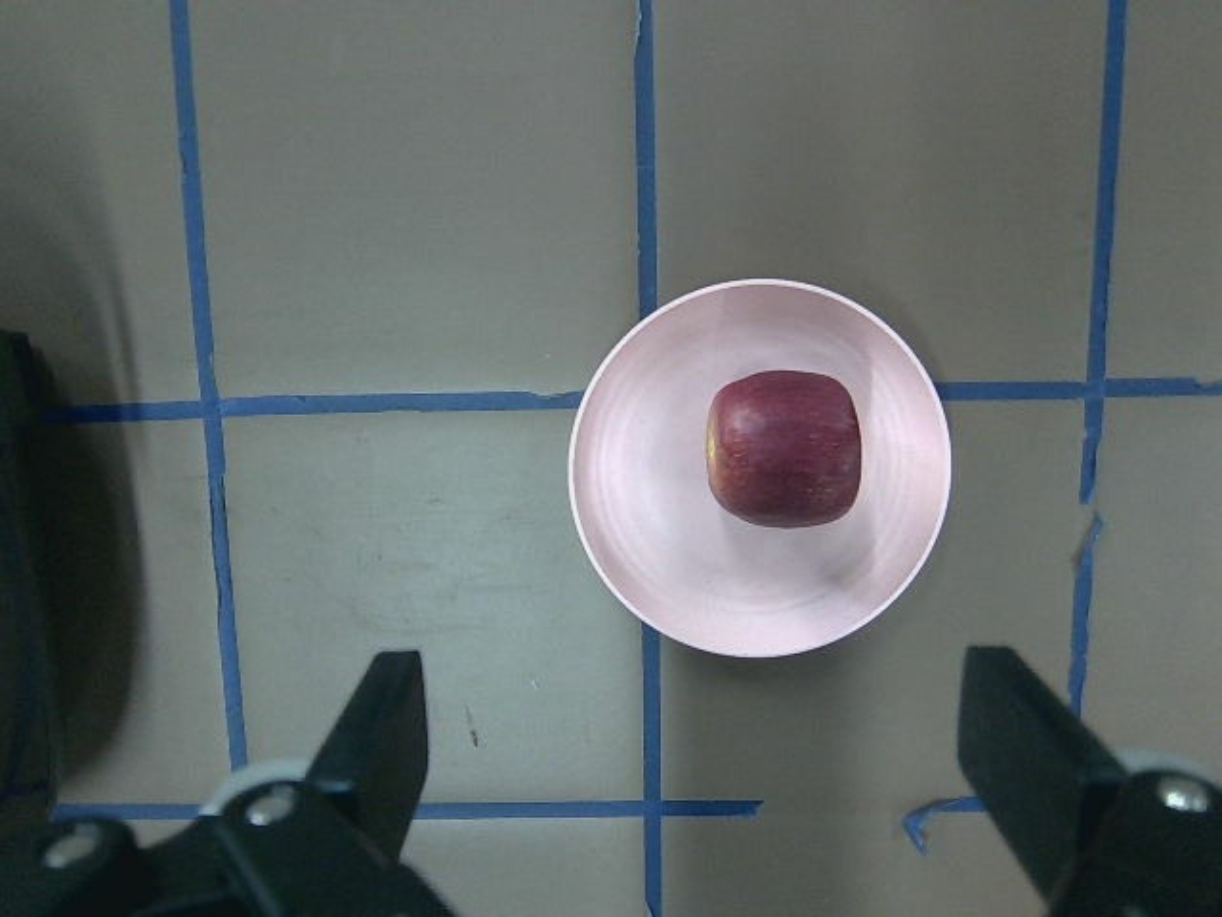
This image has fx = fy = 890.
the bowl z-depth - 0.49 metres.
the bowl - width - 0.20 metres.
